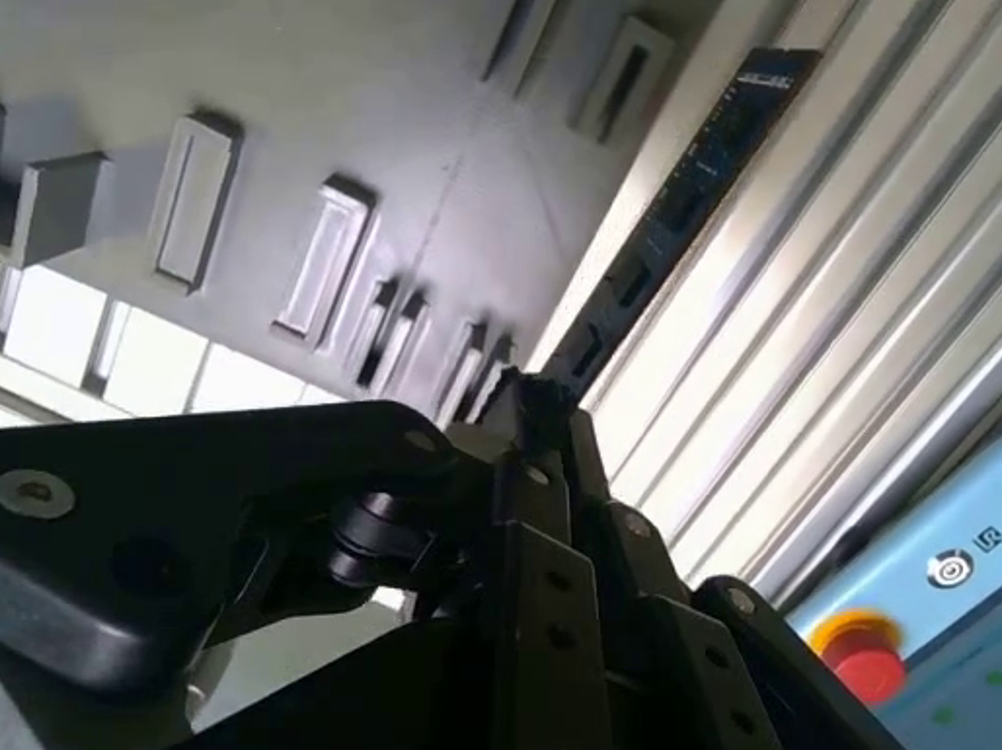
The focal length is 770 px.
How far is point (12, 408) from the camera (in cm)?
31.1
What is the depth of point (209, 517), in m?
0.08
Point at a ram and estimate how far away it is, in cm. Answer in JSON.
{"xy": [665, 213], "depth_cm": 14.2}
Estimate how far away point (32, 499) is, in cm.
7.1
